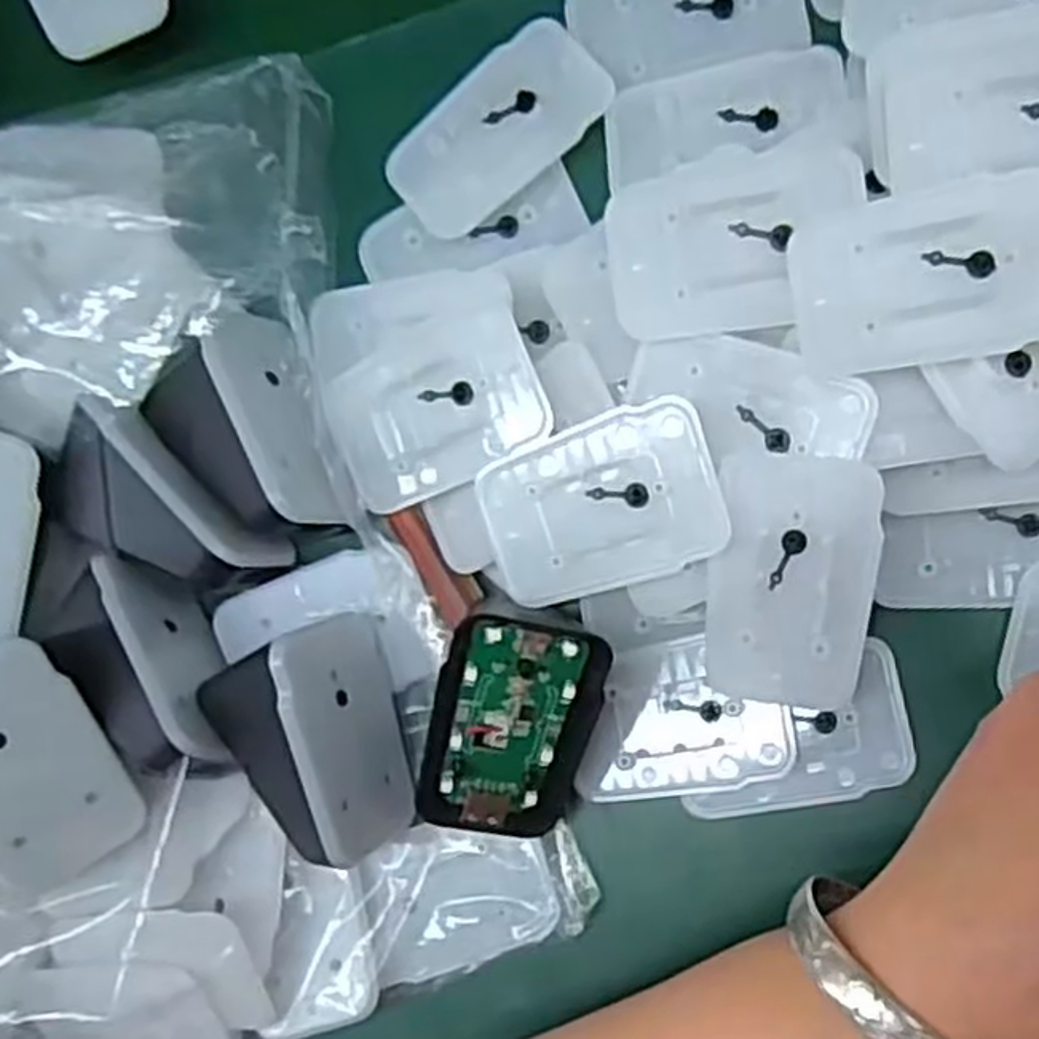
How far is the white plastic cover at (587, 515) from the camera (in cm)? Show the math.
Edge pixels: (489, 539), (717, 471)
Real size ≈ 6.7 cm
Size in pixels = √((717 - 489)² + (539 - 471)²) = 238 px
Focal length ≈ 1080 px
Distance = focal length · real size / size in pixels = 1080 · 6.7 / 238 = 30.4 cm
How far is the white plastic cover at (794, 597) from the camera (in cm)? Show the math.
Edge pixels: (794, 454), (794, 706)
Real size ≈ 7.0 cm
Size in pixels = 706 - 454 = 252 px
Distance = focal length · real size / size in pixels = 1080 · 7.0 / 252 = 30.0 cm
